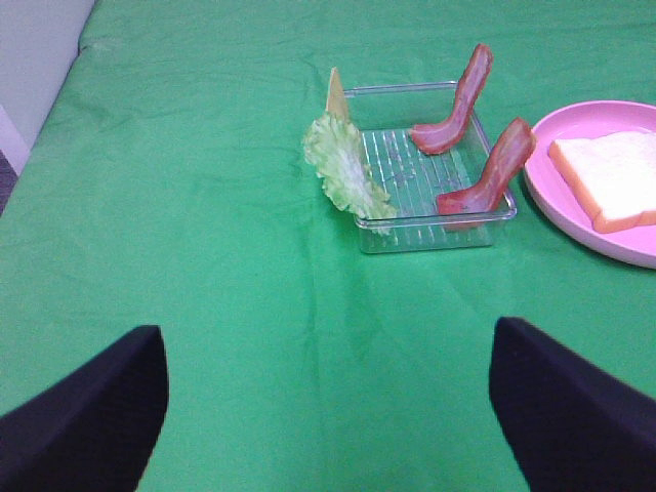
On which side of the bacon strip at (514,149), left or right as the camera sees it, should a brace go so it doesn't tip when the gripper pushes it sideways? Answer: right
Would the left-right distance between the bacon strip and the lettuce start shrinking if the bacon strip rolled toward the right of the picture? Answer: no
